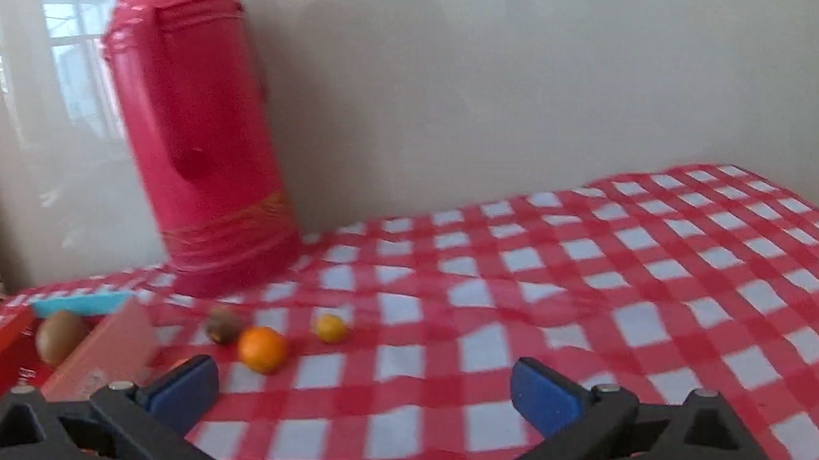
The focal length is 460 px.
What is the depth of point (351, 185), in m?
0.534
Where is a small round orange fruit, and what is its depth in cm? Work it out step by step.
Location: (263, 349)
Opposite edges: (241, 335), (283, 363)
Span in the image = sqrt((283 - 241)^2 + (363 - 335)^2) = 50 px
Physical span ≈ 3.5 cm
Distance = focal length * physical span / span in the image = 460 * 3.5 / 50 = 32.2 cm
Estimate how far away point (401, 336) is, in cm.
31.2
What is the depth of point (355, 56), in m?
0.473
